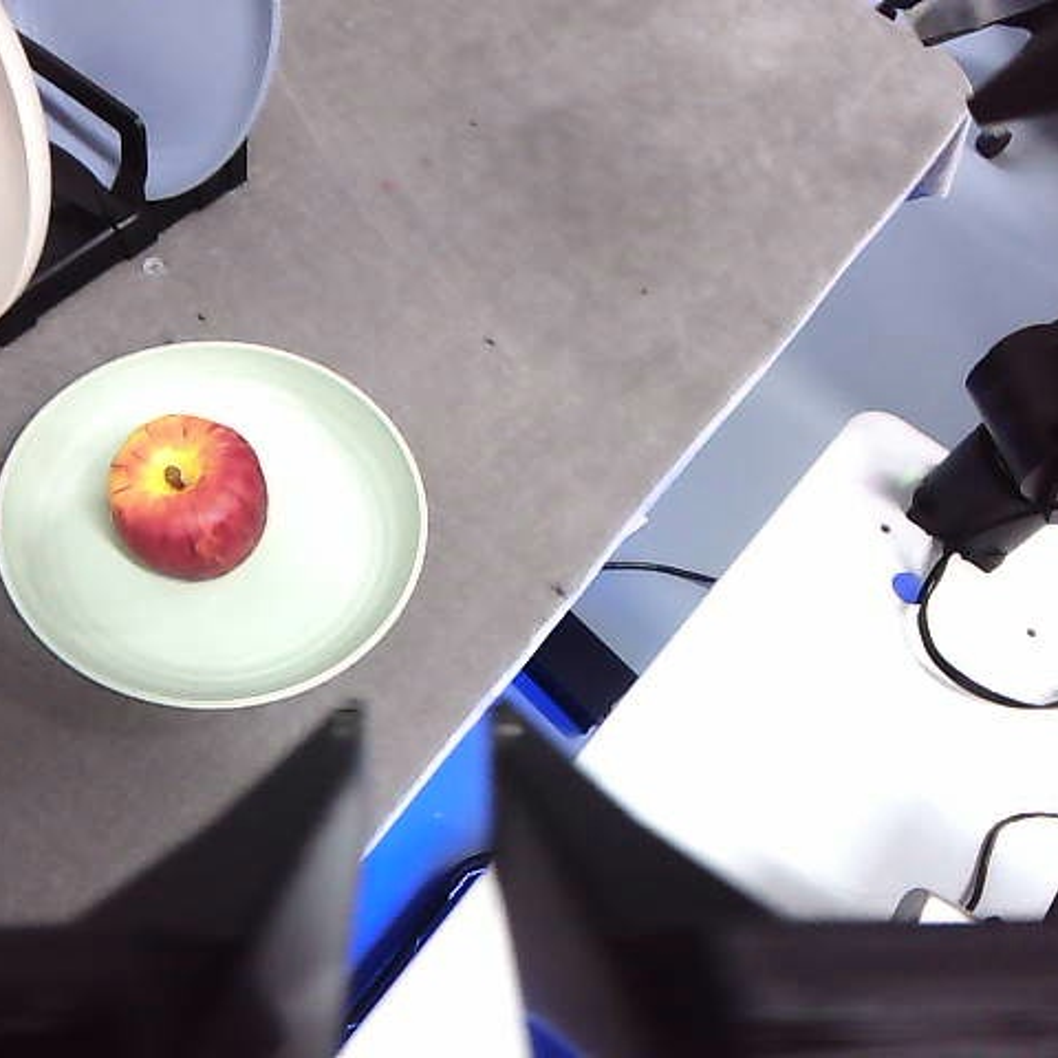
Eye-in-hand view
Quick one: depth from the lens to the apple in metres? Estimated at 0.432 meters.
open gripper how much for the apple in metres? I'd put it at 0.067 meters.
